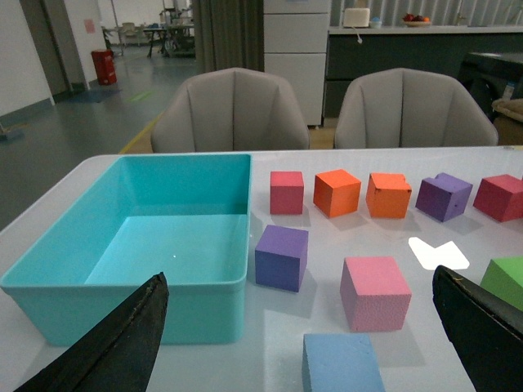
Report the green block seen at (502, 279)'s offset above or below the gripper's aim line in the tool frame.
0.195 m down

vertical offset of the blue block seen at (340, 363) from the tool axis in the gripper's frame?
0.188 m down

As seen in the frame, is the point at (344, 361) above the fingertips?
No

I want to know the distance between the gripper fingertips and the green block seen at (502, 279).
Around 0.386 m

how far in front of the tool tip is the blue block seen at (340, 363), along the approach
Around 0.092 m

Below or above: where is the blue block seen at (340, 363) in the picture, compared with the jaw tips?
Below

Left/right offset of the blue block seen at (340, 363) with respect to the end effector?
0.059 m to the right

